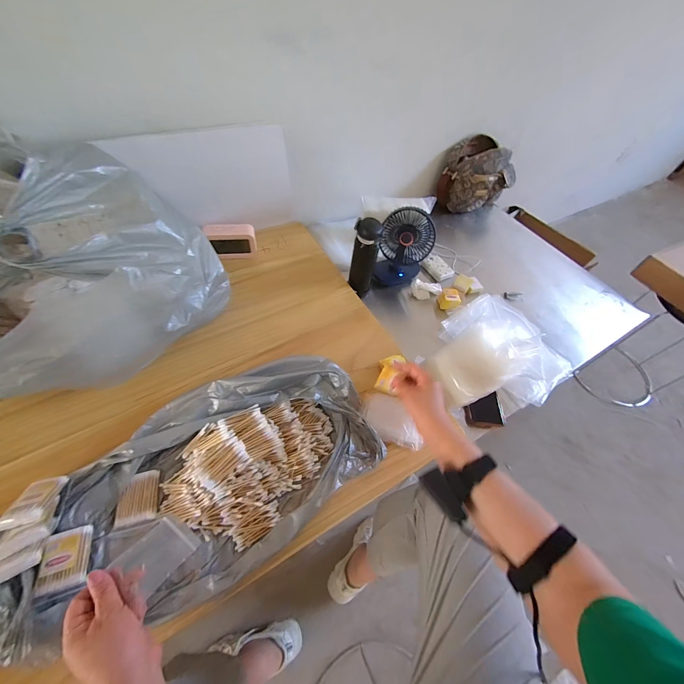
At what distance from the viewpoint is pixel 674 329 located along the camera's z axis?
1.509m

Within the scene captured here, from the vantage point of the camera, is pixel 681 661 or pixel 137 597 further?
pixel 137 597

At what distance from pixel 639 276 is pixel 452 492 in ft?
4.120

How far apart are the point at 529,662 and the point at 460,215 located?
124.4 centimetres

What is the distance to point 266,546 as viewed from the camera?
1.514ft

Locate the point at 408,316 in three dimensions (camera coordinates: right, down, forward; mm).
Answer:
(219, -84, 981)

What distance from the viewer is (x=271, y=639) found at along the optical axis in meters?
0.711

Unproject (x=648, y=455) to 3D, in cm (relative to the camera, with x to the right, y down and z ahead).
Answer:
(121.9, 45.0, 118.9)

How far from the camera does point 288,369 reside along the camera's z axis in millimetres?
583

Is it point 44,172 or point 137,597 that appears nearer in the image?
point 137,597

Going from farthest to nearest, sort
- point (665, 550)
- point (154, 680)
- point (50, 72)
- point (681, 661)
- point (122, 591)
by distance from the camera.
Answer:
point (665, 550) → point (50, 72) → point (122, 591) → point (154, 680) → point (681, 661)

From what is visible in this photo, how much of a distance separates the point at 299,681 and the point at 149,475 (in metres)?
0.712

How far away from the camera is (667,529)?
1.047 metres

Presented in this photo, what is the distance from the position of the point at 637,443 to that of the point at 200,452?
1608 mm

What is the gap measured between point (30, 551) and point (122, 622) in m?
0.207

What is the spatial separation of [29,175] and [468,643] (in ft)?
2.924

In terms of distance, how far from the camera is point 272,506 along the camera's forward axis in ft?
1.611

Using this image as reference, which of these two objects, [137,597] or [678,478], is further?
[678,478]

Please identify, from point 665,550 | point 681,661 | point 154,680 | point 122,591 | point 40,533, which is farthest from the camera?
point 665,550

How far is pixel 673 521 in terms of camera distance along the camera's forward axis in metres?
1.075

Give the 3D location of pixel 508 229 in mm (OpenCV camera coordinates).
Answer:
(679, -459, 1221)

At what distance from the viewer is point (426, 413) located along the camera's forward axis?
1.507 feet

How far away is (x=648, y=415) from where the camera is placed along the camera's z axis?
1.270m
